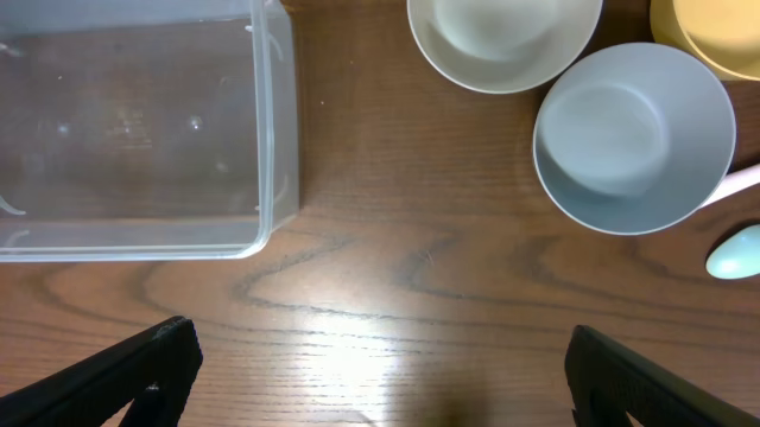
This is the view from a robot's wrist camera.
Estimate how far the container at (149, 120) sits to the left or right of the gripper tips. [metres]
My estimate is 0.190 metres to the left.
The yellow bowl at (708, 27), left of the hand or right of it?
Right.
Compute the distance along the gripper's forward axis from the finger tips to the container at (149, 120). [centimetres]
About 24.6 centimetres, forward only.
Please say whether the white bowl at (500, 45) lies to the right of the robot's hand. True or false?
True
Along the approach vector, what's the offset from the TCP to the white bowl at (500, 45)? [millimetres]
240 millimetres ahead.
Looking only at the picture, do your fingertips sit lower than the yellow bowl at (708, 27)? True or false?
True.
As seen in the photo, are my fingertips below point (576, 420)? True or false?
False.
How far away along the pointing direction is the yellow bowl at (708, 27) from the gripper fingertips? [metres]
Roughly 0.228 metres ahead of the tips.
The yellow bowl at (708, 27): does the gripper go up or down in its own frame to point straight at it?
It's up.
